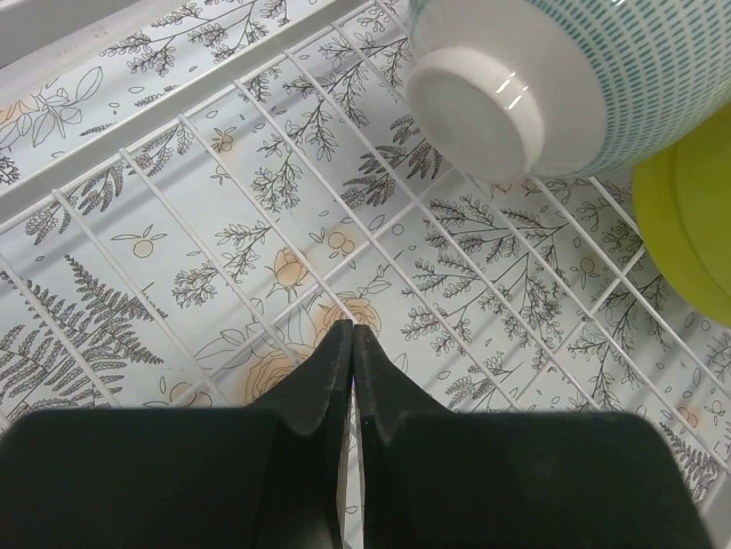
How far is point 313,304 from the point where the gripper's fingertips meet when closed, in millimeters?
63

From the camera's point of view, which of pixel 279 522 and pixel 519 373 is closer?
pixel 279 522

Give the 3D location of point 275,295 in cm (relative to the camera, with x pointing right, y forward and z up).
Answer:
(-3.7, 20.6, -0.8)

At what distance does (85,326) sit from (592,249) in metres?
0.26

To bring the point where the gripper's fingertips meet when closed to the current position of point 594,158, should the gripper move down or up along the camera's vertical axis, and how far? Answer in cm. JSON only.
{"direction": "up", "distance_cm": 5.5}

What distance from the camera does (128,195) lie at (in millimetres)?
202

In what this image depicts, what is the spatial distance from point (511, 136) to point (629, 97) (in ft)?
0.10

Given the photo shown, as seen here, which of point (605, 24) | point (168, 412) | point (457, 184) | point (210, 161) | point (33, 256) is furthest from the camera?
point (457, 184)

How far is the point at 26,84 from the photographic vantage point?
0.21 m

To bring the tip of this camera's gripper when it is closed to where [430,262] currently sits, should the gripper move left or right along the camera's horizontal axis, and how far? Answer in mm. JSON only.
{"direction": "right", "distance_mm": 39}

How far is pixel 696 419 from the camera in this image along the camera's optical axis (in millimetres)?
239

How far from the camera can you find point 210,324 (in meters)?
0.20

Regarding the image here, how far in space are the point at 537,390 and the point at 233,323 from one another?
0.497 feet

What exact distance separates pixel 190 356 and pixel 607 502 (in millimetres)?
182

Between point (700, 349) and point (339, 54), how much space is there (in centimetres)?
26.2

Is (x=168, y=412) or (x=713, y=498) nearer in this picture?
(x=168, y=412)

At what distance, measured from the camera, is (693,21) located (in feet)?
0.35

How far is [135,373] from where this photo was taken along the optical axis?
18.5cm

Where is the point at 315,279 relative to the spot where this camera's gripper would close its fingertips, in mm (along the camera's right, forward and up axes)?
(-18, 61, 18)

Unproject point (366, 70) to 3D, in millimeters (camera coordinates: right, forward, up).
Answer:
(5, 248, 116)

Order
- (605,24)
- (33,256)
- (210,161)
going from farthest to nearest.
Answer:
(210,161) → (33,256) → (605,24)

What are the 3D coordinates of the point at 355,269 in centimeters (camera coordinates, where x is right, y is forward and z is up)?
(0.0, 21.7, 0.5)

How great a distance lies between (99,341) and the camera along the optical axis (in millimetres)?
185

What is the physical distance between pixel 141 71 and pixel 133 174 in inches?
2.19

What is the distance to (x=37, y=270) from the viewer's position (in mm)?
186

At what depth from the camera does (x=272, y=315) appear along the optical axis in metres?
0.20

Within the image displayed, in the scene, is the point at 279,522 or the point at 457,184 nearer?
the point at 279,522
